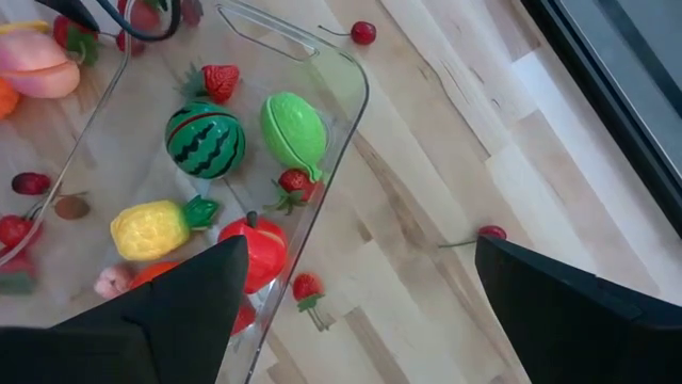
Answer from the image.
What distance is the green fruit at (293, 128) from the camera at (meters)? 0.287 meters
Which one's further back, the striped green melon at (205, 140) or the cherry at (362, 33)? the cherry
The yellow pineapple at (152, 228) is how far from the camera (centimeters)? 26.4 centimeters
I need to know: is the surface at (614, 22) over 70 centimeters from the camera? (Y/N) Y
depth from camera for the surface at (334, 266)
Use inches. 12.6 inches
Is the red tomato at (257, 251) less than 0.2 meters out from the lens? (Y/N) N
